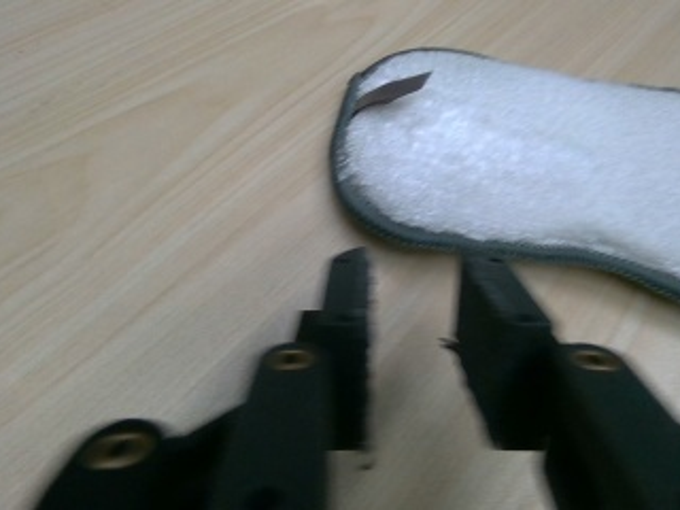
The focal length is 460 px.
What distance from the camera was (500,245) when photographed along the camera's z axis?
0.452 feet

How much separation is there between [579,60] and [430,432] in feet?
0.57

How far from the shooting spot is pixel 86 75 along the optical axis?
0.19m

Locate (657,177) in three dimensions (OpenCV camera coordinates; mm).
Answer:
(103, -25, 142)

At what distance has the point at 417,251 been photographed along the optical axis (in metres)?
0.15

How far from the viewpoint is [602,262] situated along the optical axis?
0.14m

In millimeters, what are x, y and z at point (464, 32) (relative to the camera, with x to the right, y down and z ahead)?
(57, -101, 205)

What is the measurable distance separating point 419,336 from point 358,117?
77mm

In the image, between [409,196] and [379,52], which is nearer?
[409,196]

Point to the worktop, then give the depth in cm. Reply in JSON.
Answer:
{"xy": [115, 158], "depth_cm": 16.7}

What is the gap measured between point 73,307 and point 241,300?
0.05m

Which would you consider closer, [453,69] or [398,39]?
[453,69]

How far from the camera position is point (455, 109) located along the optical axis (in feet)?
0.51

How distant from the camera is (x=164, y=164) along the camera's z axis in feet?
0.54

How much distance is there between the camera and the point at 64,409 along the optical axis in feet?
0.41

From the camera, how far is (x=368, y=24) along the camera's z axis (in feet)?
0.68

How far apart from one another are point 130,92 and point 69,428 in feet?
0.40

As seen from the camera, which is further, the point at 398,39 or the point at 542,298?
the point at 398,39
